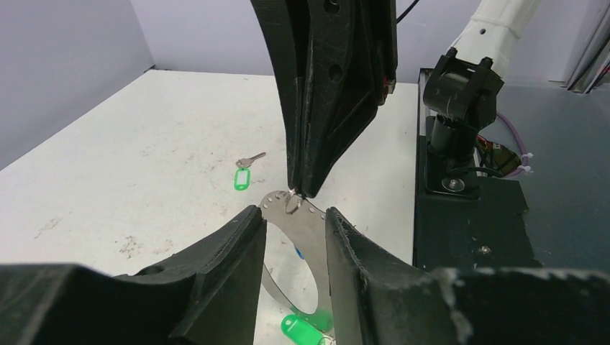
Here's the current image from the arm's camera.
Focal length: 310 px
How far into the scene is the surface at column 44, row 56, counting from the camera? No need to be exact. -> Close to 25 inches.
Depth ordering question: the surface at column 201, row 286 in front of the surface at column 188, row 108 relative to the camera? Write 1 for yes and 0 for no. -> 1
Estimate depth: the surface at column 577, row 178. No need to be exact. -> That's 17 inches.
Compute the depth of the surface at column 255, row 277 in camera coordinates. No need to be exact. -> That's 5 inches.
